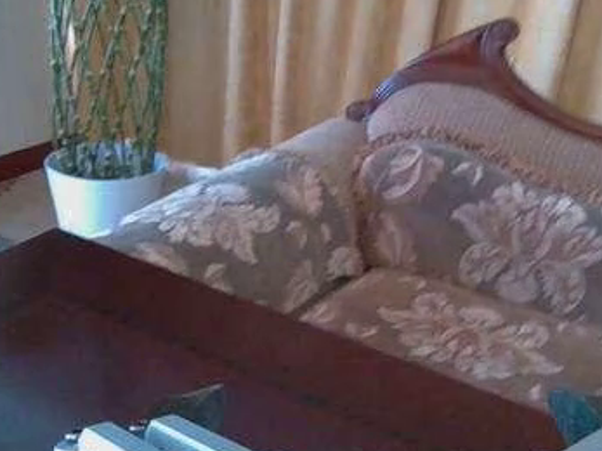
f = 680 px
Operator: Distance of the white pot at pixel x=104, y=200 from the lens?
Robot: 197.0 cm
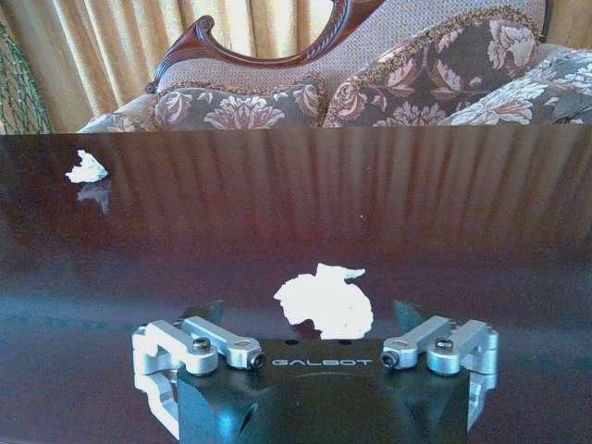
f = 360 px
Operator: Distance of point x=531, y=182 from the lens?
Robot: 35.1 cm
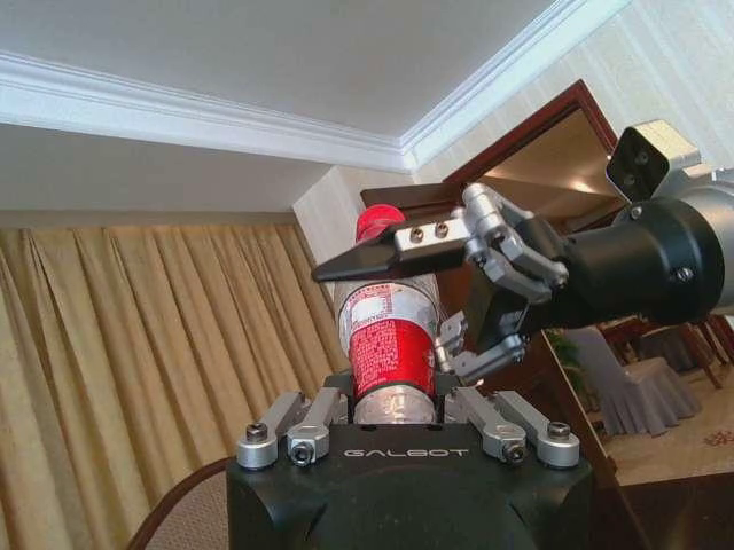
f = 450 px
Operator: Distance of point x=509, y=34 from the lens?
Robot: 235.2 cm
